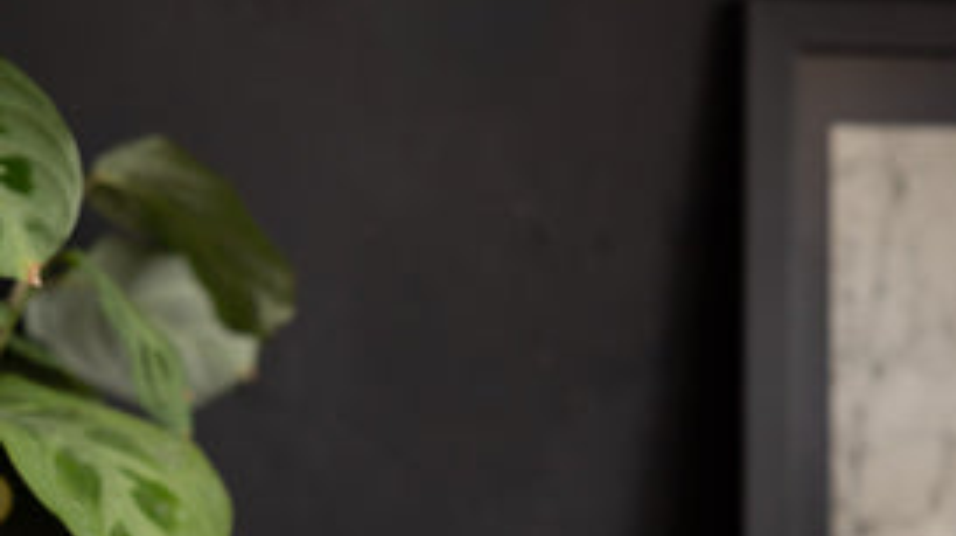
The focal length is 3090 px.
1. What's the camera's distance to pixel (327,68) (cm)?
115 centimetres, roughly.
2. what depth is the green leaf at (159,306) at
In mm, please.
About 1092 millimetres.
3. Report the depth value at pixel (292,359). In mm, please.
About 1151 millimetres.
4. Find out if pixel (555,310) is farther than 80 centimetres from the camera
yep
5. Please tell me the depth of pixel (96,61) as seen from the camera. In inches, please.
Close to 45 inches.
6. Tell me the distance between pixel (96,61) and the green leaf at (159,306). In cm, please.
Looks like 11 centimetres.
